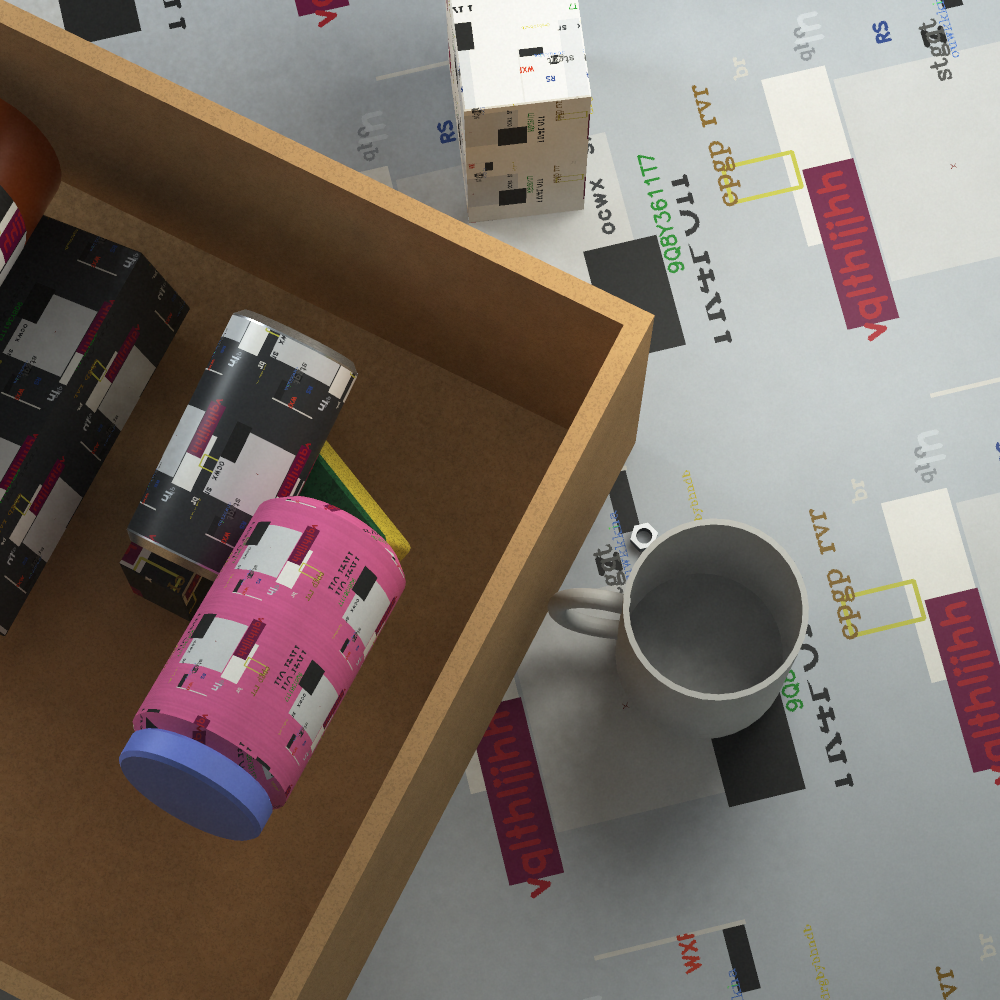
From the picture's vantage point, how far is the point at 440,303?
1.44 m

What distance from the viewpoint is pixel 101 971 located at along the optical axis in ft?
4.83

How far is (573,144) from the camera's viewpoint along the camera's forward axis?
58.13 inches

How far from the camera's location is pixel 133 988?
4.822ft

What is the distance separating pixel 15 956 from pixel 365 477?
0.999ft

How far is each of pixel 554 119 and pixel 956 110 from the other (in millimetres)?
266

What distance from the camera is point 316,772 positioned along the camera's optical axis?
4.909 ft

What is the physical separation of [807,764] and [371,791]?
0.736 feet

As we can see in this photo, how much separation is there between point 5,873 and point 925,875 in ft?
1.54

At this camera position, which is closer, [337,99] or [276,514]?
[276,514]

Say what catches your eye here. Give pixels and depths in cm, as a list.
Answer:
- box [519,105]: 141.7 cm
- nut [639,529]: 152.3 cm

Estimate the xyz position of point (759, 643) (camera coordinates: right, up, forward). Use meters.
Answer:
(0.134, -0.074, 1.510)

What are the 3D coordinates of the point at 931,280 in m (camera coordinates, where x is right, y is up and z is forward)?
(0.231, 0.118, 1.563)

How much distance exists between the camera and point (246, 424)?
53.27 inches

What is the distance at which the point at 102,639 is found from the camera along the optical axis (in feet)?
4.97

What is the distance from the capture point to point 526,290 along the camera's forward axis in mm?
1351

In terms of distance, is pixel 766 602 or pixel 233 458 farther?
pixel 766 602

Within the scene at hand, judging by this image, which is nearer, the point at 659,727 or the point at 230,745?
the point at 230,745
